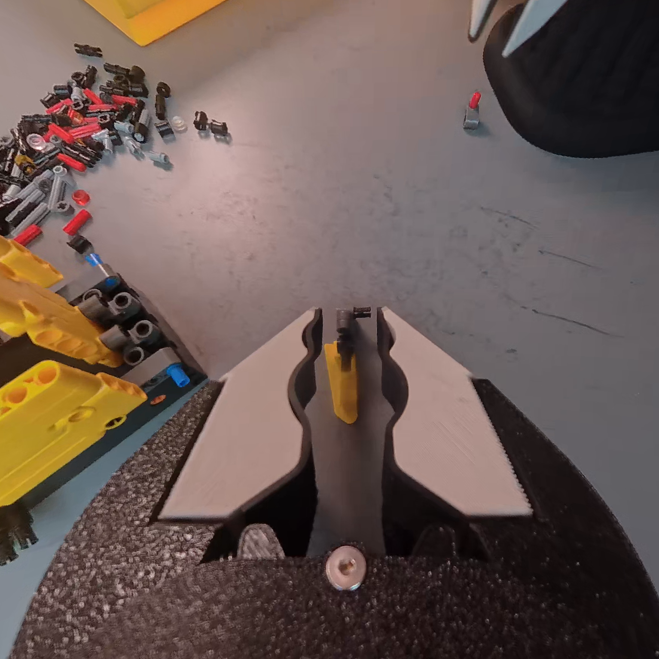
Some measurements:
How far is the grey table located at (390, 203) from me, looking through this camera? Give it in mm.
202
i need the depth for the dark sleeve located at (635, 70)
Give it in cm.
20.2
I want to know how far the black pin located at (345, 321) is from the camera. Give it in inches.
6.3
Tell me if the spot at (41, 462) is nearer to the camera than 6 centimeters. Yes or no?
No
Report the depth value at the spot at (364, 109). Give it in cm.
22.9
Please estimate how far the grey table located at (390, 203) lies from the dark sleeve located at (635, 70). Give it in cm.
17.0
